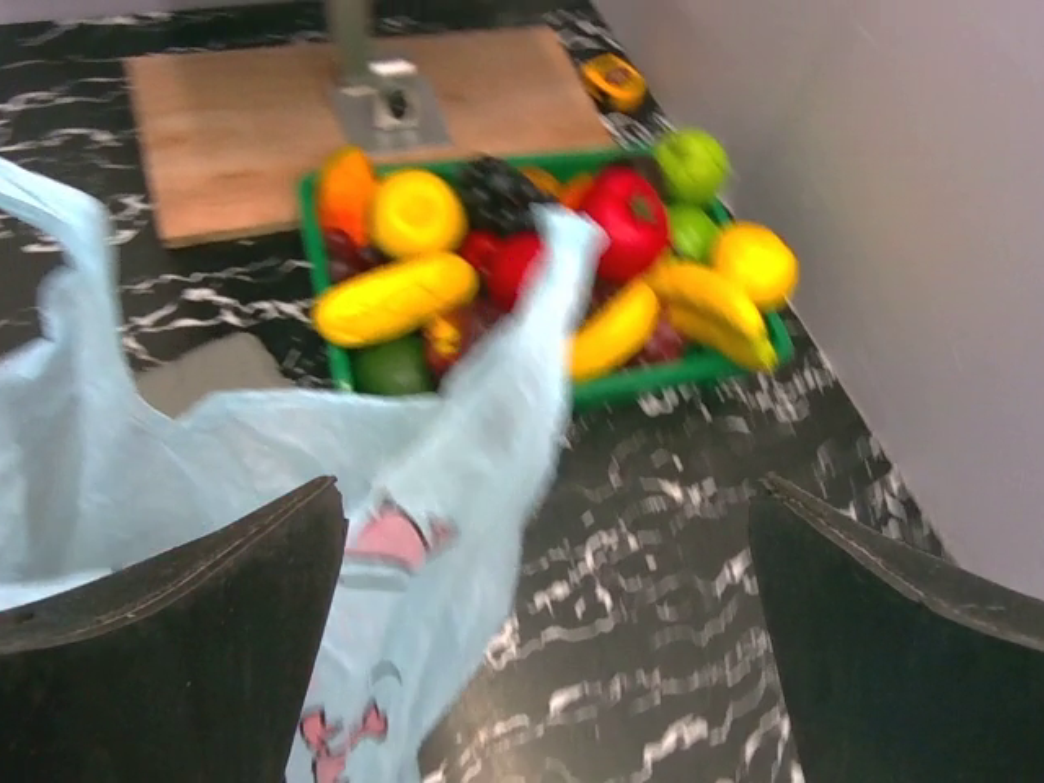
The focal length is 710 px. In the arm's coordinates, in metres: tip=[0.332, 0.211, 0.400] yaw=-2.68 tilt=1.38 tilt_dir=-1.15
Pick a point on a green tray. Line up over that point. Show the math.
Green tray: pixel (703, 366)
Going straight down, the gripper lands at: (431, 696)
Gap right in the picture ≈ 0.196 m
Gap up in the picture ≈ 0.243 m
Picture right, in the arm's axes = (cos(yaw), sin(yaw)) = (cos(-2.68), sin(-2.68)) = (-0.895, -0.445)
Picture up, in the arm's axes = (-sin(yaw), cos(yaw)) = (0.445, -0.895)
Move = gap right · picture right + gap up · picture up = 0.196 · (-0.895, -0.445) + 0.243 · (0.445, -0.895) = (-0.067, -0.305) m
Target = tip + move = (0.332, 0.211) + (-0.067, -0.305) = (0.265, -0.094) m
Length of the move = √((-0.067)² + (-0.305)²) = 0.312 m
Lined up before moving (within 0.02 m)? 0.312 ≥ 0.02, so no
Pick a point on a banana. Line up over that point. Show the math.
Banana: pixel (617, 330)
Going straight down, the gripper lands at: (431, 696)
Gap right in the picture ≈ 0.116 m
Gap up in the picture ≈ 0.251 m
Picture right, in the arm's axes = (cos(yaw), sin(yaw)) = (cos(-2.68), sin(-2.68)) = (-0.895, -0.445)
Picture up, in the arm's axes = (-sin(yaw), cos(yaw)) = (0.445, -0.895)
Move = gap right · picture right + gap up · picture up = 0.116 · (-0.895, -0.445) + 0.251 · (0.445, -0.895) = (0.008, -0.276) m
Target = tip + move = (0.332, 0.211) + (0.008, -0.276) = (0.340, -0.065) m
Length of the move = √(0.008² + (-0.276)²) = 0.276 m
Lined up before moving (within 0.02 m)? 0.276 ≥ 0.02, so no
